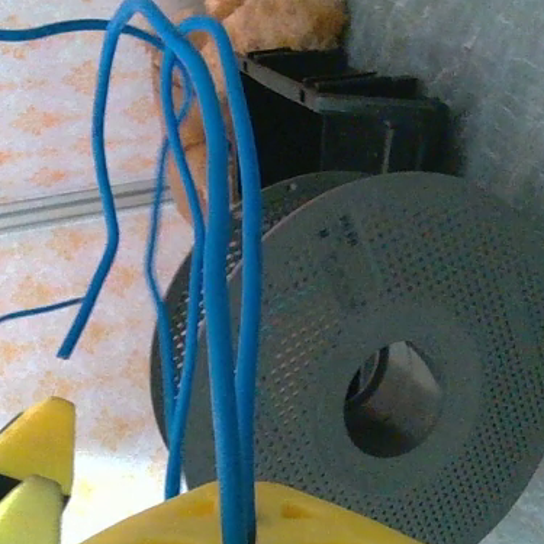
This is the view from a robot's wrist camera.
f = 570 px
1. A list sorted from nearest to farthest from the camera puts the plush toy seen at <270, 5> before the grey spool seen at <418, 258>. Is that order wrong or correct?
Wrong
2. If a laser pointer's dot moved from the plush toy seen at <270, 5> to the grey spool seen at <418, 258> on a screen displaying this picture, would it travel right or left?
Right
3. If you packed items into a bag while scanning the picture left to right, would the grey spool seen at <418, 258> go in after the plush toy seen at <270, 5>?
Yes
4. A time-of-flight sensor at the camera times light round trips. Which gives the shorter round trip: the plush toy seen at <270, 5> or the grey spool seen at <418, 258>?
The grey spool
